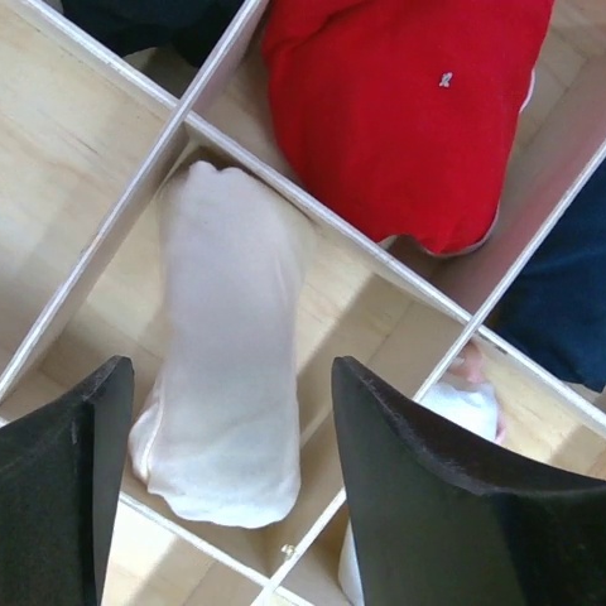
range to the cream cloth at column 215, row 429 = 17 cm.
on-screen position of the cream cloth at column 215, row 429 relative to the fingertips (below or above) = Below.
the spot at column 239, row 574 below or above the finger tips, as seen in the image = Below.
